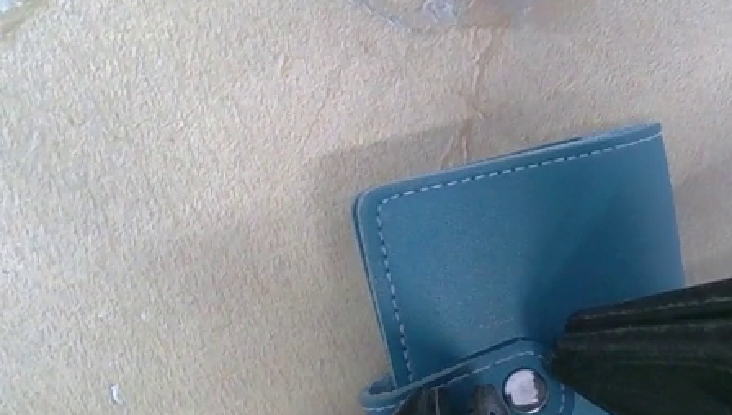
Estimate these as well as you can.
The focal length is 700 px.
the point at (623, 43) depth estimate	6.6 in.
depth reading for the point at (634, 330)	5.0 in.
camera depth of the point at (71, 51)	5.6 in.
the point at (607, 409)/the point at (358, 407) farther from lens	The point at (358, 407).
the point at (477, 174) camera range	5.8 in.
range the point at (477, 174) to the point at (71, 51)	3.1 in.
the point at (522, 319) depth value	5.9 in.
